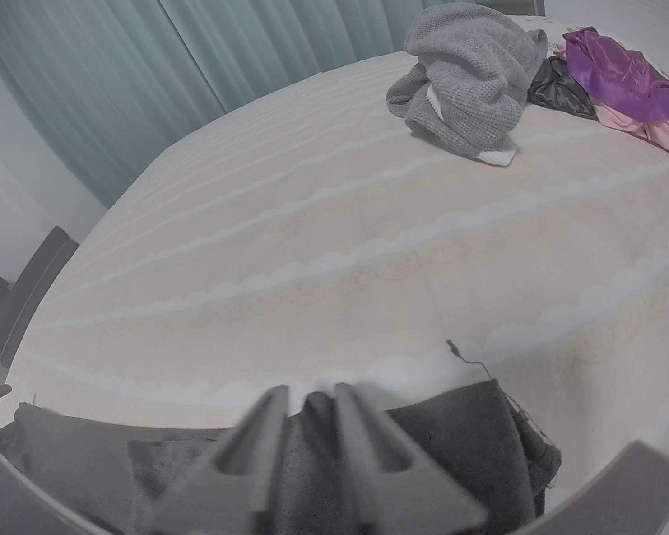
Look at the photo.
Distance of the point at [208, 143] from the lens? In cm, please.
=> 55.4
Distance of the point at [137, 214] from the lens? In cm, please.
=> 40.0
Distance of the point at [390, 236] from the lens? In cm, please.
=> 15.1
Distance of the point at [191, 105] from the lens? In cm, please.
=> 104.6
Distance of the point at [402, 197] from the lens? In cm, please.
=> 16.9
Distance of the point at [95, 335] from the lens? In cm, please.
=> 18.6
